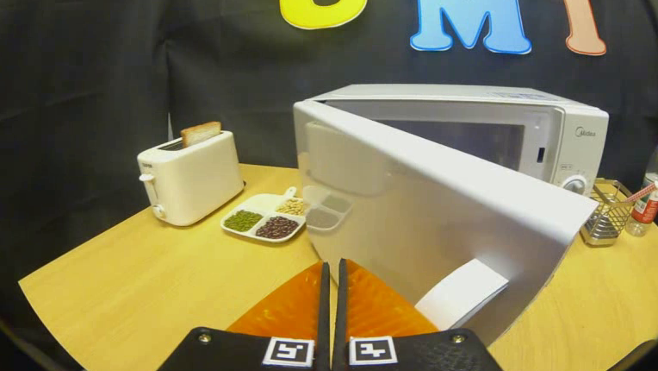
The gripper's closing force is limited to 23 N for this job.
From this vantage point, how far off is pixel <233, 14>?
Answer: 67.8 cm
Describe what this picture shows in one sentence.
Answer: A gripper with orange fingers faces a wooden table holding a white microwave with its door open, a white toaster with bread in it, and a divided tray of beans and other small foods.
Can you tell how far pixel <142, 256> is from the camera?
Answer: 39.9 cm
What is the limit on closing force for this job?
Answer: 23 N
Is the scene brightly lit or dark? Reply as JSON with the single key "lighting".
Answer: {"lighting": "brightly lit"}
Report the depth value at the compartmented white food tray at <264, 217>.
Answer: 50.4 cm
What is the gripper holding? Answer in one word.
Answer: Nothing
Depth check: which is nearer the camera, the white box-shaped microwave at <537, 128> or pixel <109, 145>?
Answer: The white box-shaped microwave at <537, 128>
